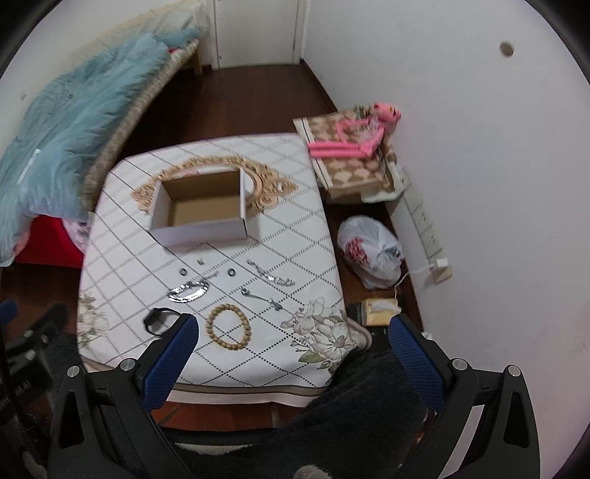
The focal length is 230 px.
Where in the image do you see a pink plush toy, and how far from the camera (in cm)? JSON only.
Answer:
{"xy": [366, 149], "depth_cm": 74.8}

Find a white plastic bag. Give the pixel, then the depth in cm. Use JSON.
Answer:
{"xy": [370, 251], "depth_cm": 74.3}

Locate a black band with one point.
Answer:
(159, 320)

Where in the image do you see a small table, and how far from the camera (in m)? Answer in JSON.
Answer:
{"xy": [295, 236], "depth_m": 0.441}

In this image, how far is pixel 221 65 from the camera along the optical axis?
5.698 ft

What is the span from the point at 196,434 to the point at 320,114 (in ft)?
5.75

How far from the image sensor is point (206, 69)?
5.649 ft

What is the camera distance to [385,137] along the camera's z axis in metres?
0.81

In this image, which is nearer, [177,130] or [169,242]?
[169,242]

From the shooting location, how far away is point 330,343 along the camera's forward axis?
360 mm

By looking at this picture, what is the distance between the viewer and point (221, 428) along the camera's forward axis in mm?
596

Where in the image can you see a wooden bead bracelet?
(228, 328)

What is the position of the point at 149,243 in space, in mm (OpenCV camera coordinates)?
(-301, -14, 411)

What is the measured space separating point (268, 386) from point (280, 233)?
285 millimetres

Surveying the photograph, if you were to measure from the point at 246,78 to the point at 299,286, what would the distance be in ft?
6.92

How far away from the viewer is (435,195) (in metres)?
0.62

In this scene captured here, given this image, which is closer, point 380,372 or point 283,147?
point 380,372

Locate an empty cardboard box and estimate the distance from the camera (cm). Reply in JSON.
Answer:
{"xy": [201, 212], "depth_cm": 44.7}

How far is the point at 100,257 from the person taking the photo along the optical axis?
1.262 ft

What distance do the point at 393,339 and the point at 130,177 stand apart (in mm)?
673

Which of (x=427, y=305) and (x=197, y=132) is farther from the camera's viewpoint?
(x=197, y=132)

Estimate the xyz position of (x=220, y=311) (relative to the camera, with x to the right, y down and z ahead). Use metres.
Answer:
(-0.124, 0.104, 0.368)

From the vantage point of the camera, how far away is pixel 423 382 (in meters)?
0.07
